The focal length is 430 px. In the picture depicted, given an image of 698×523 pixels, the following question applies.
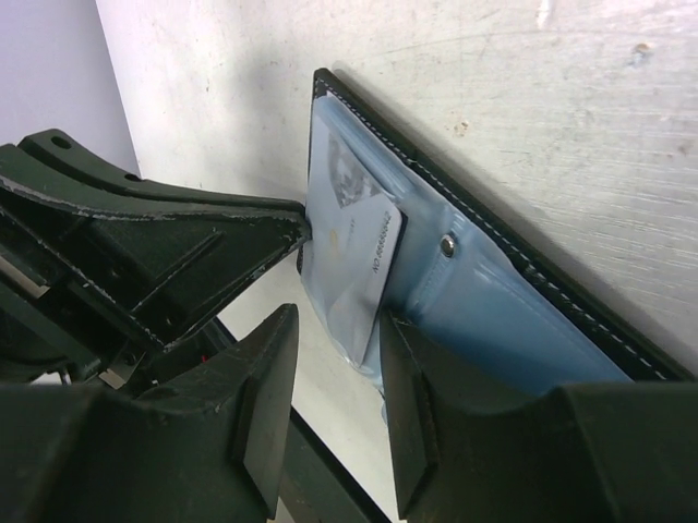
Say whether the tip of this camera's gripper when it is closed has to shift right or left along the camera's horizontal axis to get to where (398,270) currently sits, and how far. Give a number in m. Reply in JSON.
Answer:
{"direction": "right", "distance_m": 0.019}

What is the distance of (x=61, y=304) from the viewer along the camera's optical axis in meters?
0.17

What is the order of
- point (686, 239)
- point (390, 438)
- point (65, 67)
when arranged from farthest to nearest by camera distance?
1. point (65, 67)
2. point (390, 438)
3. point (686, 239)

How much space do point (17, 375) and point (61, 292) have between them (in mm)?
59

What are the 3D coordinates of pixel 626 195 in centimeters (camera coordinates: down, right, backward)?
(-1.2, 5.3, -8.1)

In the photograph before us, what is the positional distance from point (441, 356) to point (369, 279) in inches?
2.25

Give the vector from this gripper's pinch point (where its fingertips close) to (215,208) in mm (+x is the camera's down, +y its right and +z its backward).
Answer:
(-39, -50, -22)

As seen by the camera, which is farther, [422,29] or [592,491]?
[422,29]

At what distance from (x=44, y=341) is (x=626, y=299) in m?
0.21

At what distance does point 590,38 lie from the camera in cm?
7.9

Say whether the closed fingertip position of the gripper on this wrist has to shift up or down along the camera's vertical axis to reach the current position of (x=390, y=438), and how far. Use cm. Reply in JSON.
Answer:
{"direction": "down", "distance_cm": 3.2}

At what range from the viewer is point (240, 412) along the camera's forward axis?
0.07m

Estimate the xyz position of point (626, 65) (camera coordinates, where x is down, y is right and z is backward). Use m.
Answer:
(-0.035, 0.050, -0.075)

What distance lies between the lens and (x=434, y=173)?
118 mm

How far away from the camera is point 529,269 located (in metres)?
0.10

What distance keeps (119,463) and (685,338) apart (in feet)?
0.31

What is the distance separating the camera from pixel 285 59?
0.18 meters

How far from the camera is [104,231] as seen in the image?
16.7cm

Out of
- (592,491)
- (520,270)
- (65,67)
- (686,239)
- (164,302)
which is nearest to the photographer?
(592,491)

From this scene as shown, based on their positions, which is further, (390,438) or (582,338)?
(390,438)

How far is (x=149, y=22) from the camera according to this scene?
34.9 centimetres

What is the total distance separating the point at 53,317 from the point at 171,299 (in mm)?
43

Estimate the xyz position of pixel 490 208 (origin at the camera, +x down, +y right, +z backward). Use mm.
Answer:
(-13, 37, -110)

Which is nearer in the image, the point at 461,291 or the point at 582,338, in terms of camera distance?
the point at 582,338

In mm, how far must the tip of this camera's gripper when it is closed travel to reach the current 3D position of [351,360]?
35

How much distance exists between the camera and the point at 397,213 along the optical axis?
12.8 cm

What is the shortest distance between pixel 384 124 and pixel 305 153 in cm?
6.3
